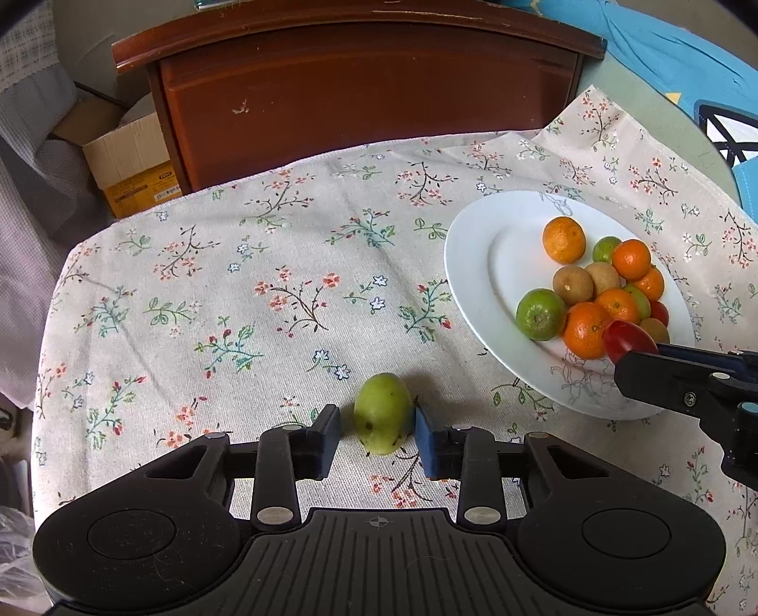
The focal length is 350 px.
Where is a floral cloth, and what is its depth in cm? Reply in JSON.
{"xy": [236, 294], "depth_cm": 21.3}
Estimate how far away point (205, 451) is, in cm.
8.6
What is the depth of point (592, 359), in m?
0.19
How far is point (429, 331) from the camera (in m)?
0.20
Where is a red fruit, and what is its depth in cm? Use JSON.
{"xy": [627, 338], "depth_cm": 11.9}
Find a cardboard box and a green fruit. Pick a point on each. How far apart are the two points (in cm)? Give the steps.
Cardboard box: pixel (127, 160), depth ≈ 31.7 cm
Green fruit: pixel (383, 413), depth ≈ 14.8 cm
Gap across the image ≈ 39.5 cm
Depth gap = 31.7 − 14.8 = 16.9 cm
Distance = √(gap across the image² + depth gap²) = √(39.5² + 16.9²) = 43.0 cm
